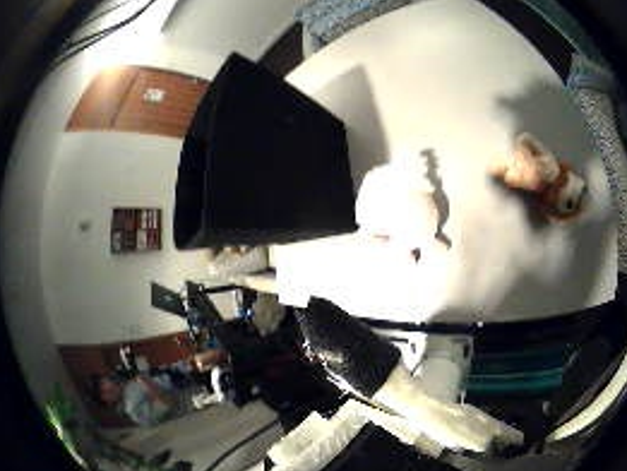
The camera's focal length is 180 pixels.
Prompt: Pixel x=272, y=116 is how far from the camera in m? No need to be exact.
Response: 0.23 meters.

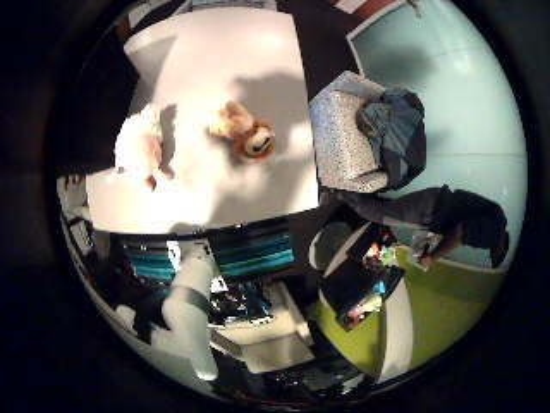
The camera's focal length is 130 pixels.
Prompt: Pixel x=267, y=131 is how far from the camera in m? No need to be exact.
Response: 0.27 meters.

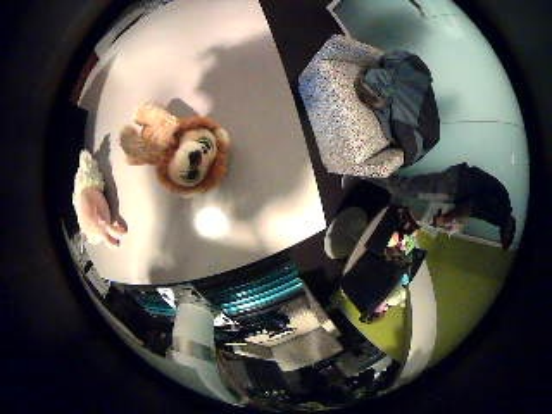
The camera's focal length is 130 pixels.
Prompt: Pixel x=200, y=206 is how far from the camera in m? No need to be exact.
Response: 0.16 meters.

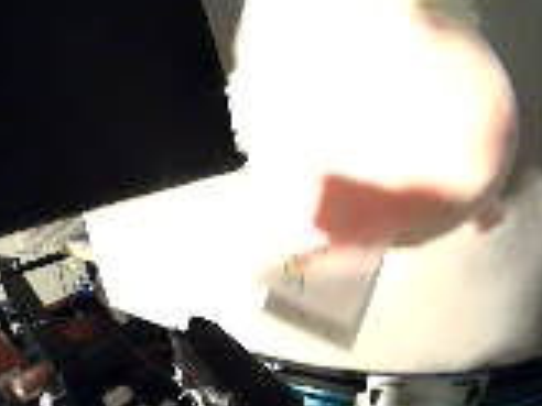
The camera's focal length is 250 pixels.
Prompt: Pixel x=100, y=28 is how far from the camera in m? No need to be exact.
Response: 0.08 meters.

